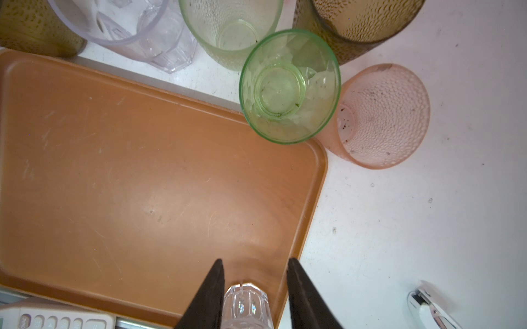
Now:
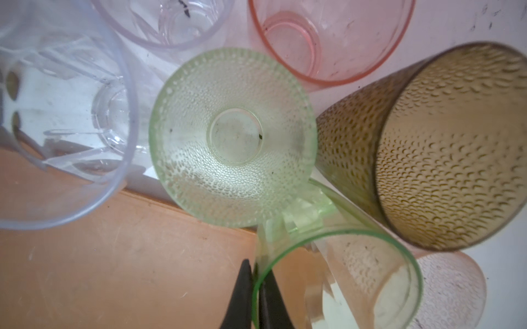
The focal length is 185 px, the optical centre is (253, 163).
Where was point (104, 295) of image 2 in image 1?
[149, 181]
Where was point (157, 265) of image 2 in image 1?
[186, 156]
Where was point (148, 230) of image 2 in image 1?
[178, 127]
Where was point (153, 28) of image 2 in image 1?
out of view
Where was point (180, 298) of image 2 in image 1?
[205, 184]
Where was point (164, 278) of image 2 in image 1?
[191, 167]
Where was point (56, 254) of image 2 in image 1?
[115, 148]
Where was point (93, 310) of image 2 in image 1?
[141, 194]
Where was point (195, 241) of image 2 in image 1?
[213, 134]
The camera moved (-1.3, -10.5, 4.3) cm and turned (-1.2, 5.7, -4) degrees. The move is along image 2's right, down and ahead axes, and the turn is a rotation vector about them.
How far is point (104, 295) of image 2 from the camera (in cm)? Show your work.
Same point in image 1: (149, 181)
Lens distortion: small, but non-square pixels can throw off triangulation
Depth by eye ≈ 16.5 cm
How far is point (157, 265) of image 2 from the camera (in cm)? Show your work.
Same point in image 1: (186, 156)
Lens distortion: small, but non-square pixels can throw off triangulation
Depth by eye ≈ 16.5 cm
